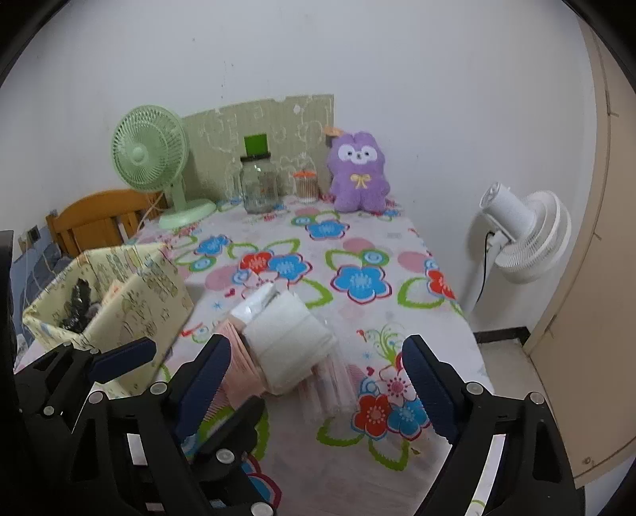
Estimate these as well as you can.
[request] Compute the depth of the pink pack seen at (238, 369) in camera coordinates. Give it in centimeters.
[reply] 19.4
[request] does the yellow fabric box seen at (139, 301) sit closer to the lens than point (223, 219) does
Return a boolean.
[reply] true
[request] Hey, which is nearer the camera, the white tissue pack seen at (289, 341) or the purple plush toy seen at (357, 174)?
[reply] white tissue pack
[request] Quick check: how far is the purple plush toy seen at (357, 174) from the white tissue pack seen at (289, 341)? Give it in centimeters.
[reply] 42.6
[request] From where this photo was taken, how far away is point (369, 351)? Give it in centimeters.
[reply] 23.1
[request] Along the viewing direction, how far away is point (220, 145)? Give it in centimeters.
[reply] 59.9
